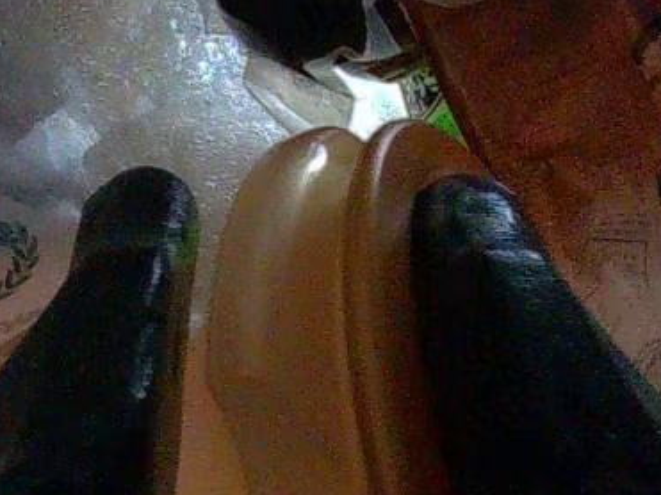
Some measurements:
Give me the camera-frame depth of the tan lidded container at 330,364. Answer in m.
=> 0.079m
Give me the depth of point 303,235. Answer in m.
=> 0.091m
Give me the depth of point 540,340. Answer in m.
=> 0.067m
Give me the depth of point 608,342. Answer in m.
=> 0.070m
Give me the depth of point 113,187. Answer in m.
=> 0.098m
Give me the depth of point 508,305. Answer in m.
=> 0.071m
